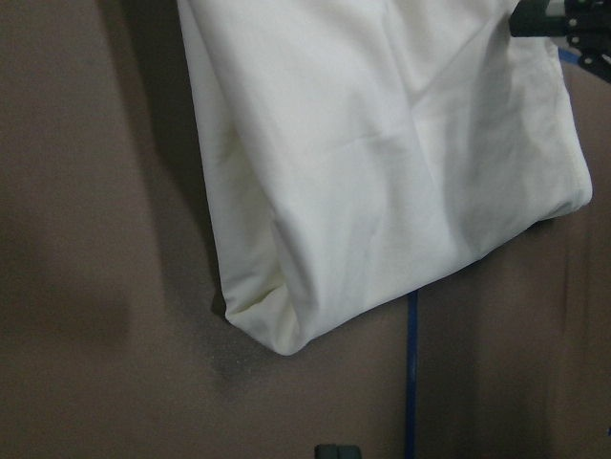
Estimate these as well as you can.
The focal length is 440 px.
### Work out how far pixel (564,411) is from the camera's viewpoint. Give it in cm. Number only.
43.1

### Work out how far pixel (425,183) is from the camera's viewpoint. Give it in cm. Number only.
28.0

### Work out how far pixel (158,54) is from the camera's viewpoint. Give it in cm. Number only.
19.7

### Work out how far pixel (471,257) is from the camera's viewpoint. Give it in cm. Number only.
32.5

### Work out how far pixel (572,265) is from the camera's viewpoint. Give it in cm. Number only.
42.6

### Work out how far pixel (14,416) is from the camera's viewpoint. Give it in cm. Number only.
17.5

